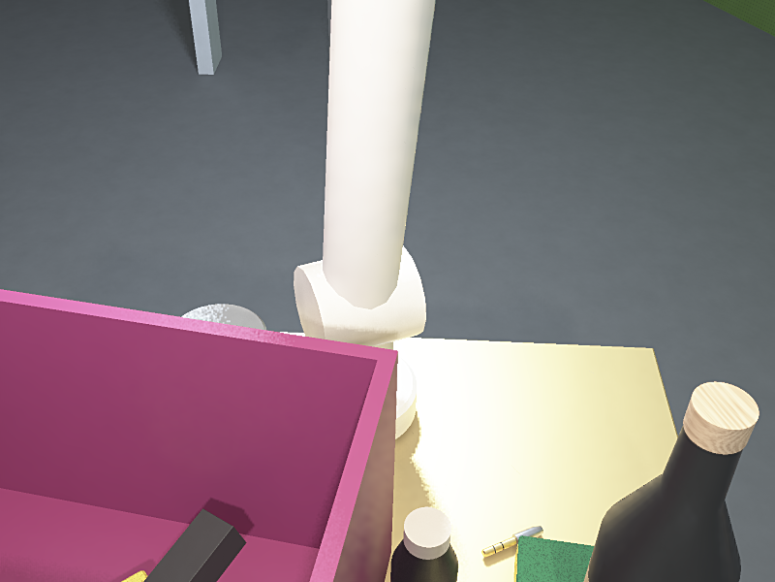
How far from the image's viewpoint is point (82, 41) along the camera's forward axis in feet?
9.988

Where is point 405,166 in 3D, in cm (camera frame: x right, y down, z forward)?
(1.2, -8.4, 58.0)

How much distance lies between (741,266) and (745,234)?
145 millimetres

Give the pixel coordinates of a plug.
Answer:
(512,540)

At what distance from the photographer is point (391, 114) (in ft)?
1.762

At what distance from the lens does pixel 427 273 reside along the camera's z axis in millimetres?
2058

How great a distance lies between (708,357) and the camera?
6.068 feet

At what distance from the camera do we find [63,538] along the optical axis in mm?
680

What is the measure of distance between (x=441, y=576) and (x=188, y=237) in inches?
67.81

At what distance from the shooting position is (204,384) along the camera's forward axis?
58.0cm

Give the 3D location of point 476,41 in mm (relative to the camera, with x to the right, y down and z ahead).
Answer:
(321, -903, 3102)

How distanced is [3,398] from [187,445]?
0.470 feet

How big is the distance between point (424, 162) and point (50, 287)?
1062mm

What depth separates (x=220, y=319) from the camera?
0.698 m

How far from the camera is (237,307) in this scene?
710 millimetres

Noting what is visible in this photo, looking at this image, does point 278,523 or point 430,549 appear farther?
point 278,523

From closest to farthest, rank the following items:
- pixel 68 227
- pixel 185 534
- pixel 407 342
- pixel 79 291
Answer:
pixel 185 534 < pixel 407 342 < pixel 79 291 < pixel 68 227
